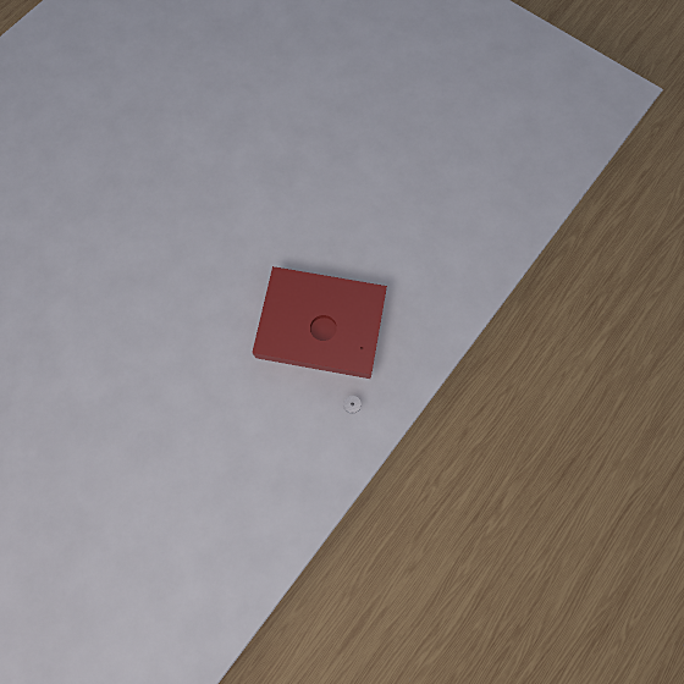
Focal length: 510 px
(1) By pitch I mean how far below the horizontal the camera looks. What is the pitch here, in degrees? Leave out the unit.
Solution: 75
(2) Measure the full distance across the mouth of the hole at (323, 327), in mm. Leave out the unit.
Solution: 45
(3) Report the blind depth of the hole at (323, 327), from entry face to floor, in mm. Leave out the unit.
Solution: 15
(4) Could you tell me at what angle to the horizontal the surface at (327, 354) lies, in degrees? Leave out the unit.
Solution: 0
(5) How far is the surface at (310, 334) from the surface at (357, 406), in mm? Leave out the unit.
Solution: 143
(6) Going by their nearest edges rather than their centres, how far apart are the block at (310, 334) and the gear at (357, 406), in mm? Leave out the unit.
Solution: 35
